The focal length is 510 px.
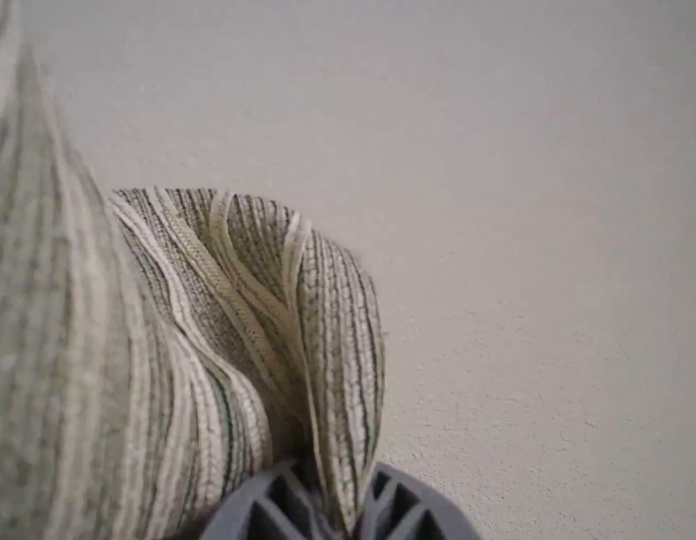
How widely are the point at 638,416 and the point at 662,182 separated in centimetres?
25.1

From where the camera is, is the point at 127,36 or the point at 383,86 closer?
the point at 127,36

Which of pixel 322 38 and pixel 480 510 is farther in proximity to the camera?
pixel 322 38

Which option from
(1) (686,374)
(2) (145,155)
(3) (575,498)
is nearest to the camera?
(2) (145,155)

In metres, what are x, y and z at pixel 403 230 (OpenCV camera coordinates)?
(0.042, -0.031, 0.387)

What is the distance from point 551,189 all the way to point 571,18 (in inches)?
8.48

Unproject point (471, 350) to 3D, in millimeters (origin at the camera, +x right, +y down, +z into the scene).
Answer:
(96, 61, 384)

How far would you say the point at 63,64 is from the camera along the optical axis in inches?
12.74

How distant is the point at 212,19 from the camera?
0.371 m

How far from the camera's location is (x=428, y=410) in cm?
35.9

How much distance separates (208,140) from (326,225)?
0.328 ft

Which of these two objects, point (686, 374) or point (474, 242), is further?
point (686, 374)

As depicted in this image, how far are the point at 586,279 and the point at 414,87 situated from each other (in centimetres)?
22.6

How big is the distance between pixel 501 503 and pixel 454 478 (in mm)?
47

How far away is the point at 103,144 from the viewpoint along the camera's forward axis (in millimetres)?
322

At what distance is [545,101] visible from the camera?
478 millimetres

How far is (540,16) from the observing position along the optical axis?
1.662 feet

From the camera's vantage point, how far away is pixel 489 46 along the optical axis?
46.8 cm

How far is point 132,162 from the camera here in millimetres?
326

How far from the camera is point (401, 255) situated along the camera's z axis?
38.1 centimetres

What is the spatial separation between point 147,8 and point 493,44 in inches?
11.91

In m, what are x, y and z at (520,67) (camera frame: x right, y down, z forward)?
(0.163, -0.193, 0.477)

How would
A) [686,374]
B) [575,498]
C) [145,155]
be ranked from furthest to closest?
1. [686,374]
2. [575,498]
3. [145,155]
